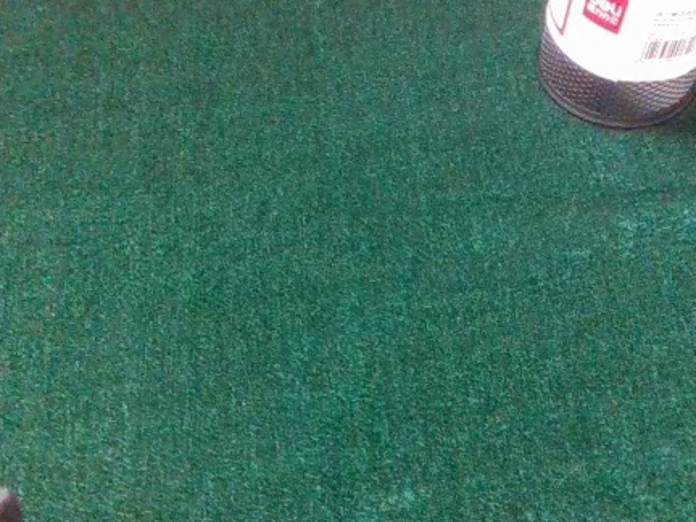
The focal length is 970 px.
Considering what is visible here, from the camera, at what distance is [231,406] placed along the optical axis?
395 millimetres

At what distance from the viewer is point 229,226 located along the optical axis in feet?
1.46

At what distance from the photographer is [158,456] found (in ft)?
1.26

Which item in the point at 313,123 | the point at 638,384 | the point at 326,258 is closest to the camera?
the point at 638,384

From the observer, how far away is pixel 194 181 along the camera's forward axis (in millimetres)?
460

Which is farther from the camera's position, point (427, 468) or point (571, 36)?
point (571, 36)

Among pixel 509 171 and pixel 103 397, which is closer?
pixel 103 397

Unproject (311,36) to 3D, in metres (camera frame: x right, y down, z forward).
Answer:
(-0.018, -0.115, 0.514)

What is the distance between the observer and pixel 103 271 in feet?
1.42

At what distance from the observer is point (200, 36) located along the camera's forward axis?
0.51 metres

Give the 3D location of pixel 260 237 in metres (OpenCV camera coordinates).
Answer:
(-0.039, -0.010, 0.442)

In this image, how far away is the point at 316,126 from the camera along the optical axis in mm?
479

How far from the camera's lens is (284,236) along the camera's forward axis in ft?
1.45

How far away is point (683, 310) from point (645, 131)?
10.2 centimetres

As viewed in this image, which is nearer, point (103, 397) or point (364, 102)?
point (103, 397)

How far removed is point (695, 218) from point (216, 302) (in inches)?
8.73

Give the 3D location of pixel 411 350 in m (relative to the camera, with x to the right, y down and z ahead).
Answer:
(0.027, 0.038, 0.410)

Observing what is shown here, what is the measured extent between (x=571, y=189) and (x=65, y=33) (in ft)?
0.87

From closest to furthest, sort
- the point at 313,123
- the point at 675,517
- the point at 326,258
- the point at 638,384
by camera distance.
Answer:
the point at 675,517 → the point at 638,384 → the point at 326,258 → the point at 313,123

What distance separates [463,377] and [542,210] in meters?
0.10

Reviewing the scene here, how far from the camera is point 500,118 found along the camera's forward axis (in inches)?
19.01

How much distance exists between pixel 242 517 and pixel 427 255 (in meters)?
0.14

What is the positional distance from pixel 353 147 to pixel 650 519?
8.56 inches
